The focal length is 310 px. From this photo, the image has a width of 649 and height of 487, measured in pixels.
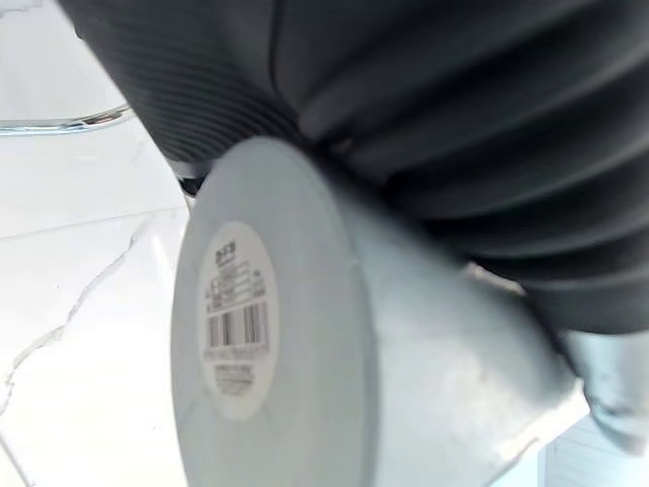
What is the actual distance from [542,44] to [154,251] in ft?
2.022

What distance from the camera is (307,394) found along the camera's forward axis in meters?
0.058

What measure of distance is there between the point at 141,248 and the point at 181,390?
0.528 m

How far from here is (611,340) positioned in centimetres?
6.4

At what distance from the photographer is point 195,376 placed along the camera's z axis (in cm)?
8.9

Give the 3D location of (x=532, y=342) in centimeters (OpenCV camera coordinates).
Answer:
(4.4, 2.0, 6.9)

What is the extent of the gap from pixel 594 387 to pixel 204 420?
97mm

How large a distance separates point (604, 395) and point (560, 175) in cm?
5.4

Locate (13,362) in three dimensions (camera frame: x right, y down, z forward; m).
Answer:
(-0.457, 0.156, 0.429)

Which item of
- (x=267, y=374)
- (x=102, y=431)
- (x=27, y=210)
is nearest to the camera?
(x=267, y=374)

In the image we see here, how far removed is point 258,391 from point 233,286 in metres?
0.025

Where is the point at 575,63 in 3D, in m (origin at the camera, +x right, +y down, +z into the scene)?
(0.033, -0.026, 0.042)

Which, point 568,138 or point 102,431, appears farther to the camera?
point 102,431

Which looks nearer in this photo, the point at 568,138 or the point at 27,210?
the point at 568,138

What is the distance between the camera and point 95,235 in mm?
489

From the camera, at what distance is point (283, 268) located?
0.064 meters

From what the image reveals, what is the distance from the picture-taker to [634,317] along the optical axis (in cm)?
6.0

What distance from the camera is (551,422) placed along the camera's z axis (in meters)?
0.070

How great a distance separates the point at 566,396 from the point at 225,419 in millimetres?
82

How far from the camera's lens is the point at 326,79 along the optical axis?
55 mm

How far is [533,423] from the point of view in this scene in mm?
67

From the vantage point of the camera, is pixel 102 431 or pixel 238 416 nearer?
pixel 238 416

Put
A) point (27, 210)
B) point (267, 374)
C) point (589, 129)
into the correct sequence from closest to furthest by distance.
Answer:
point (589, 129), point (267, 374), point (27, 210)
